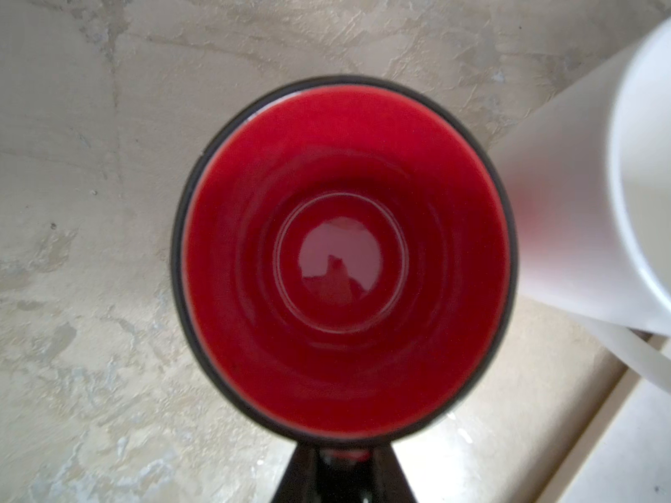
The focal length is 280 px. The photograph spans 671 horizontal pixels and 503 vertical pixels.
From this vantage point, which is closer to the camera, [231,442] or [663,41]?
[663,41]

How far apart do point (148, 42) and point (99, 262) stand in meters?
0.115

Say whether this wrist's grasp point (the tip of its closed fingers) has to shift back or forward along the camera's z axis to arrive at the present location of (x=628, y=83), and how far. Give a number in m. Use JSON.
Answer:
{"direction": "back", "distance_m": 0.035}

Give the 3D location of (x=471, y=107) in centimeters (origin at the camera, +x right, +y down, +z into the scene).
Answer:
(8.3, -8.2, 16.7)

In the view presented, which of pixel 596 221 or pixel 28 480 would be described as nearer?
pixel 596 221

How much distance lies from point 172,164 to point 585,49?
0.262 metres

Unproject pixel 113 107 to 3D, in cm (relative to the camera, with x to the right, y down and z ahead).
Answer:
(-11.9, -7.3, 15.4)

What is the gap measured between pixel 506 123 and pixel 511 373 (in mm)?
141

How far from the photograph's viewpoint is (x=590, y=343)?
168 millimetres

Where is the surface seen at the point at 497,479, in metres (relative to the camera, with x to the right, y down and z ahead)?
(0.093, 0.122, 0.162)

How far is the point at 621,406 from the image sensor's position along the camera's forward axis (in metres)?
0.163

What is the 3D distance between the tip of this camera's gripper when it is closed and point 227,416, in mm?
89

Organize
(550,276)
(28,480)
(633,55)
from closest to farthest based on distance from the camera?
(633,55) < (550,276) < (28,480)

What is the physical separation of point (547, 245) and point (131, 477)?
8.30 inches

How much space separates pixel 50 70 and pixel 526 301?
29.1 centimetres

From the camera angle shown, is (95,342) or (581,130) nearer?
(581,130)

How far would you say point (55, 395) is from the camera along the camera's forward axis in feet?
0.488

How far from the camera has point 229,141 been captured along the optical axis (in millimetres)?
74

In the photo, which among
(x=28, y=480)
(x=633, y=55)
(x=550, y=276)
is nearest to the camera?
(x=633, y=55)

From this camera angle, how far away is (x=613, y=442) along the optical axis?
0.536 ft

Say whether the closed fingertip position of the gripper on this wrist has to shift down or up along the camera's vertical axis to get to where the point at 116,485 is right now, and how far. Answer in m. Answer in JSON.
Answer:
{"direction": "down", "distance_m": 0.063}

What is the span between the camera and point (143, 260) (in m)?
0.153

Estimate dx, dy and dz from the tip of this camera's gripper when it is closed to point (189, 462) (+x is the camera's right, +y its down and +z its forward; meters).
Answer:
(-0.077, 0.054, 0.056)

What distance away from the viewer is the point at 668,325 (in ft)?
0.218

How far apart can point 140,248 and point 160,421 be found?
85mm

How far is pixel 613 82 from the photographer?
63 millimetres

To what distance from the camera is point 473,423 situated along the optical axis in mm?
162
